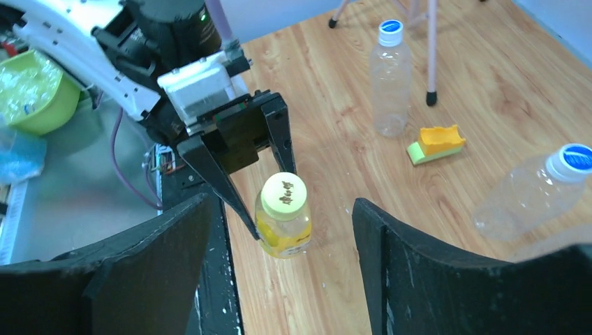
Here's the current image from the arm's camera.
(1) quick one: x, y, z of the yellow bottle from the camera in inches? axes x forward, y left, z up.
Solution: (7.7, 0.3, -1.2)
